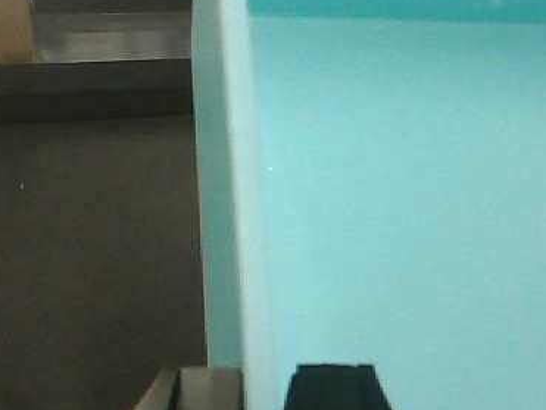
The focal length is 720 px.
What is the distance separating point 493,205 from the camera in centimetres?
22.9

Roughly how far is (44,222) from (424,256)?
1.903ft

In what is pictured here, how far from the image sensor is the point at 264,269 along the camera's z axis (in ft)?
0.39

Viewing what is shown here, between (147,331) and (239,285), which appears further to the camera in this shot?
(147,331)

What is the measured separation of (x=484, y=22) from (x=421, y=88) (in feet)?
0.12

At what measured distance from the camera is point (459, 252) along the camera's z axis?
0.22 metres

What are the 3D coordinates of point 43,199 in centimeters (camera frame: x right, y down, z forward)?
(-24.2, -0.6, 76.2)

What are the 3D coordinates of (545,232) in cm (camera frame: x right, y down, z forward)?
(8.4, 0.9, 22.9)

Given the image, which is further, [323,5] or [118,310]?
[118,310]

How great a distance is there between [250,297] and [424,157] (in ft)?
0.43

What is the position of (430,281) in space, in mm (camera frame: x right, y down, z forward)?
(47, 23, 221)

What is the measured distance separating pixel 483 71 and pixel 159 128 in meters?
0.64

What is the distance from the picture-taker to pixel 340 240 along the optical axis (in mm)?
224

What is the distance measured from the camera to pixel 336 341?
0.21 m

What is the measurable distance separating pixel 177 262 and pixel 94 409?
0.594 feet

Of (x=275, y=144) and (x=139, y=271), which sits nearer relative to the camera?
(x=275, y=144)

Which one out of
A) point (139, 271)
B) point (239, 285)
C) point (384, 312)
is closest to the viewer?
point (239, 285)

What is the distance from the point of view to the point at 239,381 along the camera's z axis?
0.11 meters

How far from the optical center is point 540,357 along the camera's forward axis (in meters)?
0.22

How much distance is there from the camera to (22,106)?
0.79m

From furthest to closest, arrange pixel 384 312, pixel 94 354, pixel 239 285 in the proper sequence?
pixel 94 354 > pixel 384 312 > pixel 239 285

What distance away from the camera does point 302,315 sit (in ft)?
0.70

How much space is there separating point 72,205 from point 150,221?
8.5 cm
